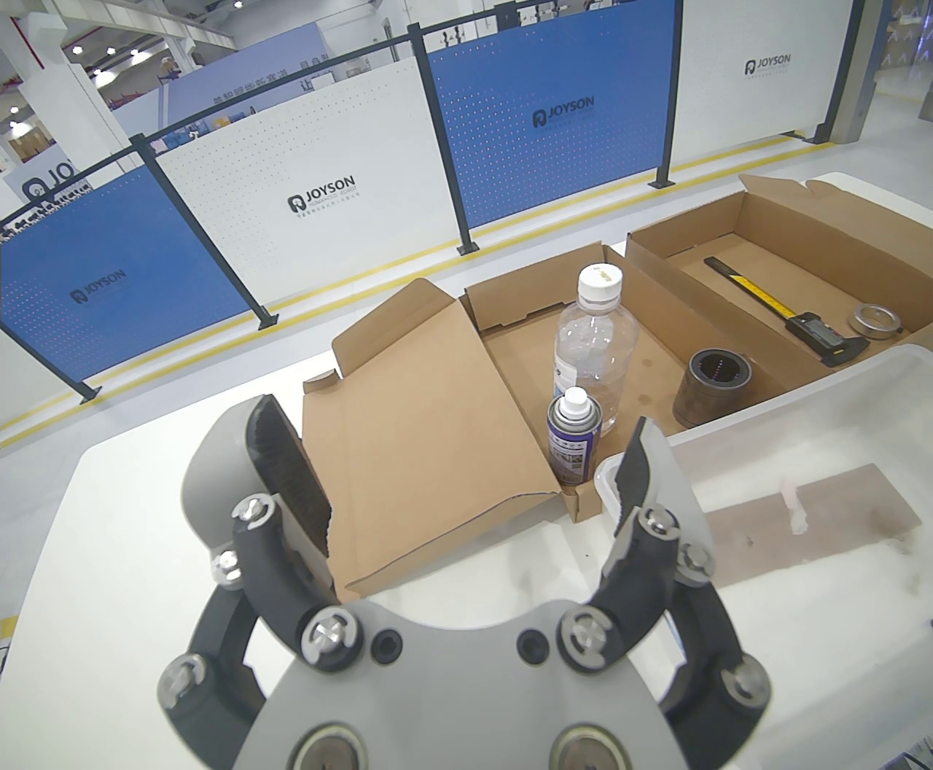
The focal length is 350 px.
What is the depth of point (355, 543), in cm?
34.9
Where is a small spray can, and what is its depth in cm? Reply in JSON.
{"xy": [574, 415], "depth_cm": 27.3}
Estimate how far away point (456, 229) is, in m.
2.340
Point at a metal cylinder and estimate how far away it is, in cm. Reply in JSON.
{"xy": [717, 375], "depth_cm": 32.6}
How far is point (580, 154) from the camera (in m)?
2.176
